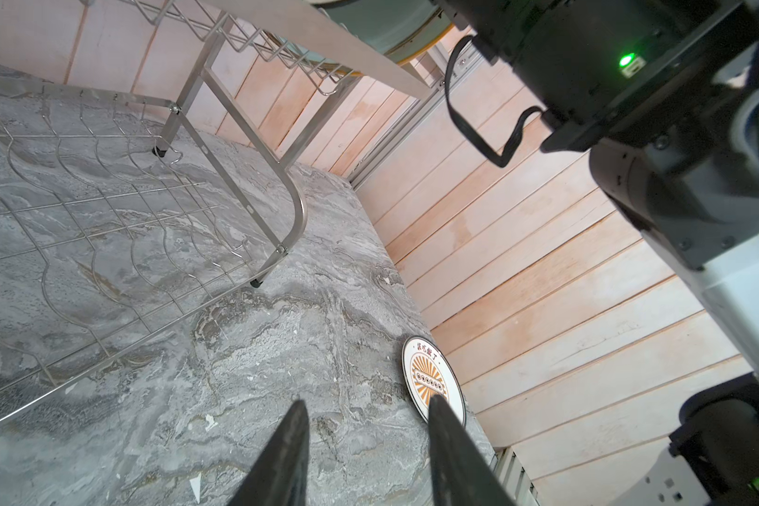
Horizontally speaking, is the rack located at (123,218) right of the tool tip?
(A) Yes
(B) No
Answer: B
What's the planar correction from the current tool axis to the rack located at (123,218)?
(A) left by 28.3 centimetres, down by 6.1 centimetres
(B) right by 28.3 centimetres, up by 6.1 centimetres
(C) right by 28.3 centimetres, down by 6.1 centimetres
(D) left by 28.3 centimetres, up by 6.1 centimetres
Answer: A
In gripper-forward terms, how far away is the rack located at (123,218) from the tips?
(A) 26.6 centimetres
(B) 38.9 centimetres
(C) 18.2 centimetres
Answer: A
